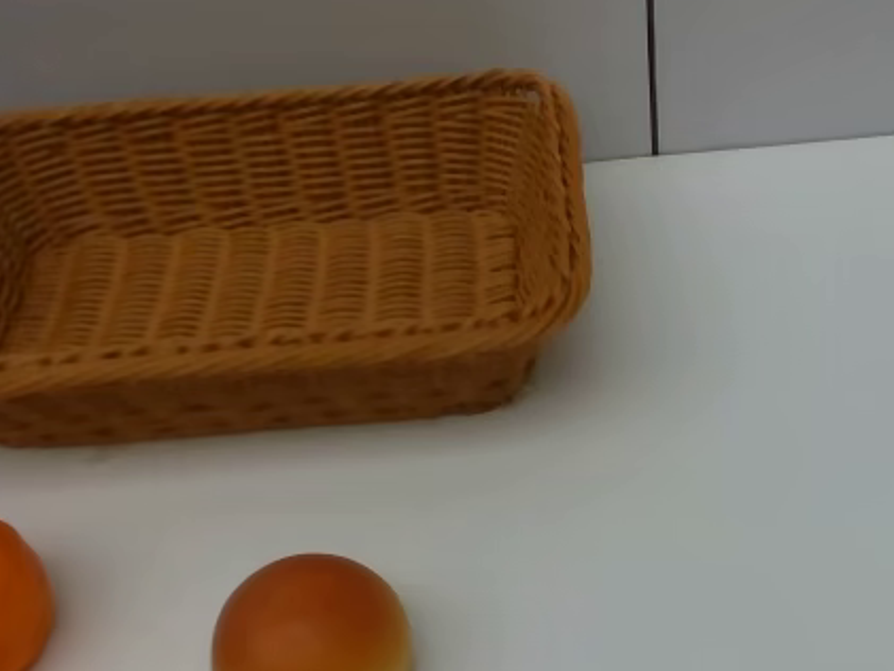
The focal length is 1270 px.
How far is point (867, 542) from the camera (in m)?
0.481
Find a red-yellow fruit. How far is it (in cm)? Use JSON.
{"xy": [311, 648], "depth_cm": 40.5}
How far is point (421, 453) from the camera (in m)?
0.529
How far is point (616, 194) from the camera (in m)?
0.652
